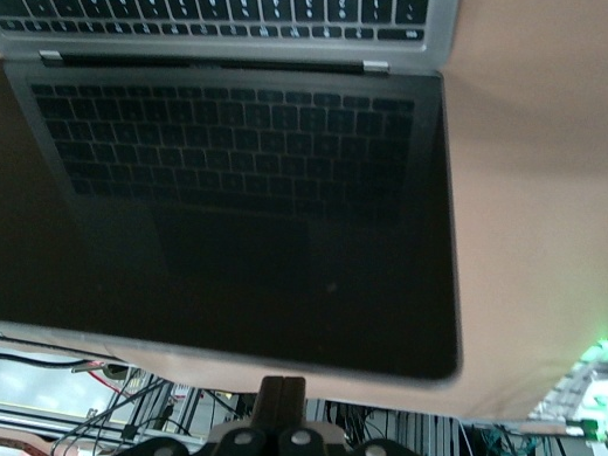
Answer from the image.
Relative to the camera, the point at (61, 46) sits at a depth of 12.0 in.
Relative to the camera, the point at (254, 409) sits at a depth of 5.2 in.
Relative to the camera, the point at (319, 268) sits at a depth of 6.4 in.
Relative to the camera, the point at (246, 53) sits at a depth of 11.2 in.
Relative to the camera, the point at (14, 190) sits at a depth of 8.0 in.
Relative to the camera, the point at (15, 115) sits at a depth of 10.1 in.
